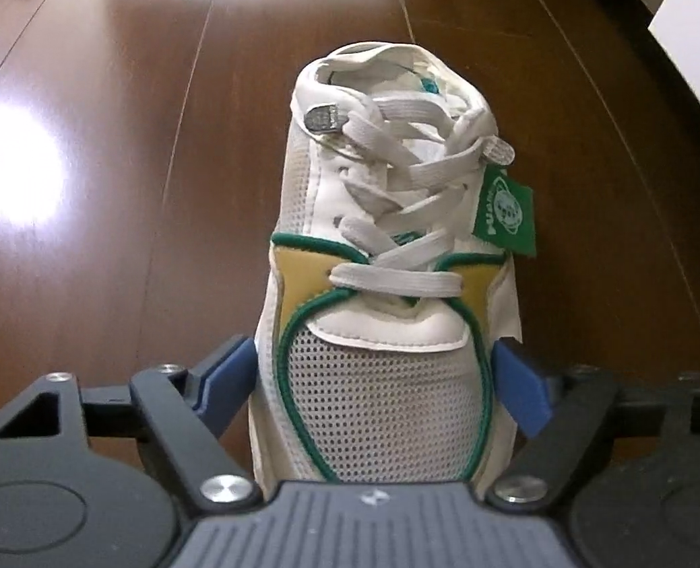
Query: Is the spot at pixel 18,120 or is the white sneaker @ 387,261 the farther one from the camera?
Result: spot at pixel 18,120
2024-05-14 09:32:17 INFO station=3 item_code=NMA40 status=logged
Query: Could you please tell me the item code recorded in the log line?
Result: The item code recorded in the log line is NMA40.
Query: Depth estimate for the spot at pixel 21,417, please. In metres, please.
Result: 0.076
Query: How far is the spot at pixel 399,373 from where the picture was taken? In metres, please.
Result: 0.124
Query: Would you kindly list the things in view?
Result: In view are a white sneaker with green and tan trim and a green tag, a dark gripper with blue pads, a brown floor, and part of a white object in the top right corner.
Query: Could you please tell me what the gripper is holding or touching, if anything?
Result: The gripper's blue pads are touching both sides of a white sneaker.
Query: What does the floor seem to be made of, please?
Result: Dark brown wood
